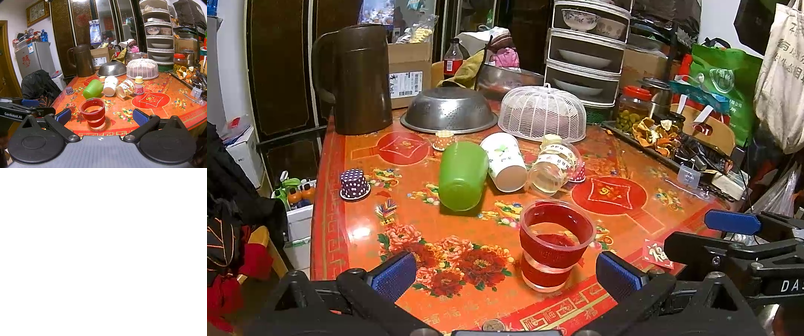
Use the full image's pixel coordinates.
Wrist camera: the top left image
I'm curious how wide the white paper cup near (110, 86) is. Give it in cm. ~5.1 cm
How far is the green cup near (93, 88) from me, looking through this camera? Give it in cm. ~39.4 cm
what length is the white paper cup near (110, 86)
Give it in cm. ~9.5 cm
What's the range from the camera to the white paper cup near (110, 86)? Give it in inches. ~15.5 in
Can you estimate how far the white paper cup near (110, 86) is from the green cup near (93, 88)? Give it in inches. ~2.8 in
